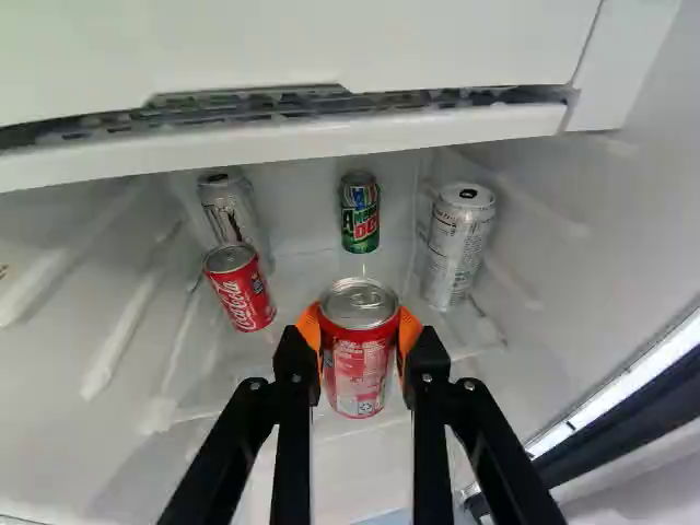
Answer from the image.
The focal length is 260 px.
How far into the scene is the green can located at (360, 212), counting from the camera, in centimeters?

Looks like 42.0 centimeters.

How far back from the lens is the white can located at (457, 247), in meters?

The depth is 0.292 meters.

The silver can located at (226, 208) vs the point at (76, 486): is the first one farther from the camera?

Yes.

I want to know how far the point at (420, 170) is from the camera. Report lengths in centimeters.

The camera is 43.8 centimeters from the point at (420, 170).

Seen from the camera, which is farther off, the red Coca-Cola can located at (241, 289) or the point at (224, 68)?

It would be the red Coca-Cola can located at (241, 289).

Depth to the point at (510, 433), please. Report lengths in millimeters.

It's 100 millimeters away.

